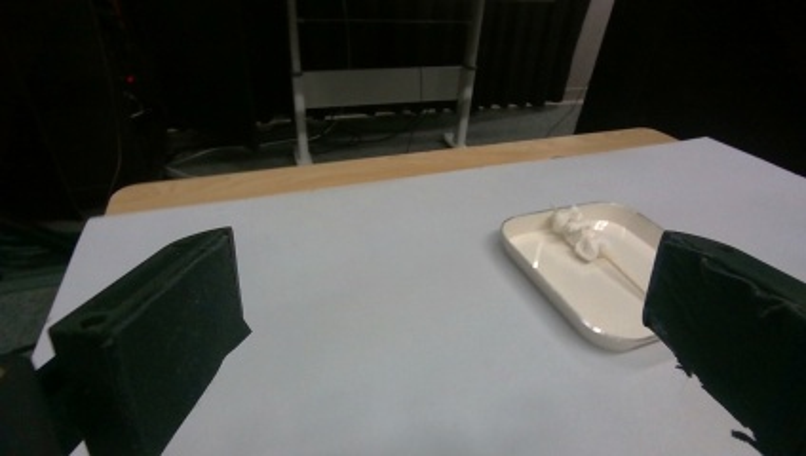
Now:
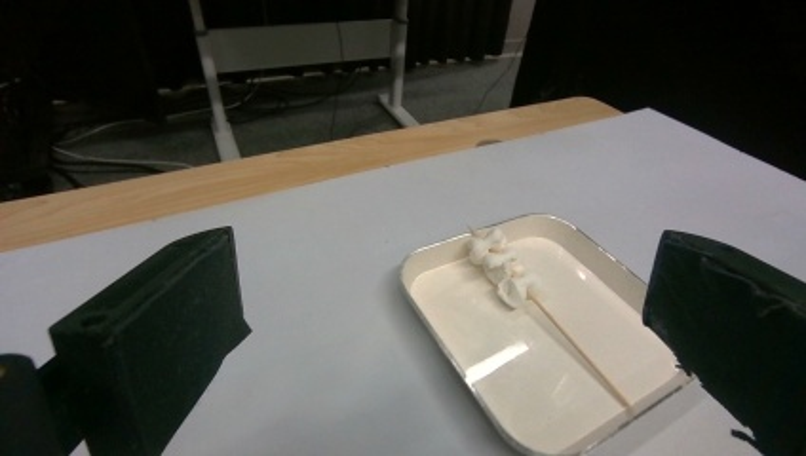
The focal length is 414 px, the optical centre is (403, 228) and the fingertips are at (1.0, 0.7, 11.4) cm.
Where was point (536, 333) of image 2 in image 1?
[607, 281]
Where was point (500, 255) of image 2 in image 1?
[578, 223]
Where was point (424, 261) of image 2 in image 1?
[519, 225]
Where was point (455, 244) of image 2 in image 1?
[541, 217]
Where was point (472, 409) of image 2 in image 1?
[558, 317]
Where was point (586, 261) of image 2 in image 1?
[645, 237]
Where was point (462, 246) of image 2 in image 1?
[547, 219]
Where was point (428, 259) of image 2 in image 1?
[522, 224]
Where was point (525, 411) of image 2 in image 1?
[601, 312]
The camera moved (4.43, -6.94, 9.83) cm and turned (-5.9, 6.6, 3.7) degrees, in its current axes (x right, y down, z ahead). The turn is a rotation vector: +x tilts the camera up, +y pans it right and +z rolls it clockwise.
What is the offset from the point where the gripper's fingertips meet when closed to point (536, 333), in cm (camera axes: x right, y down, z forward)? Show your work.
In image 1: (607, 281)
Lens distortion: small
Corrected for the turn = (607, 281) rotated by (5.9, -6.6, -3.7) degrees = (551, 226)
Disparity in y = 226 − 333 = -107 px
Pixels from centre = 226 − 228 = -2 px
Depth = (focal length × move down − pixels from centre × move ahead) ÷ disparity = (414 × (-6.94) − (-2) × 9.83) ÷ (-107) = (-2873.16 − (-19.66)) ÷ (-107) = -2853.5 ÷ (-107) = 26.7 cm
Right of the camera = (x − centre x) × depth ÷ focal length = (536 − 403) × 26.7 ÷ 414 = 8.6 cm
Down from the camera = (y − centre y) × depth ÷ focal length = (333 − 228) × 26.7 ÷ 414 = 6.8 cm
Offset = (right, down, depth) − fingertips = (8.6, 6.8, 26.7) − (1.0, 0.7, 11.4) = (7.6, 6.1, 15.3) cm
Would closing now pinch that exact spot? no
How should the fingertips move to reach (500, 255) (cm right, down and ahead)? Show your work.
In image 1: (578, 223)
Lens distortion: small
Corrected for the turn = (578, 223) rotated by (5.9, -6.6, -3.7) degrees = (523, 172)
Disparity in y = 172 − 255 = -83 px
Pixels from centre = 172 − 228 = -56 px
Depth = (focal length × move down − pixels from centre × move ahead) ÷ disparity = (414 × (-6.94) − (-56) × 9.83) ÷ (-83) = (-2873.16 − (-550.48)) ÷ (-83) = -2322.68 ÷ (-83) = 28.0 cm
Right of the camera = (x − centre x) × depth ÷ focal length = (500 − 403) × 28.0 ÷ 414 = 6.6 cm
Down from the camera = (y − centre y) × depth ÷ focal length = (255 − 228) × 28.0 ÷ 414 = 1.8 cm
Offset = (right, down, depth) − fingertips = (6.6, 1.8, 28.0) − (1.0, 0.7, 11.4) = (5.6, 1.1, 16.6) cm
Would closing now pinch that exact spot? no
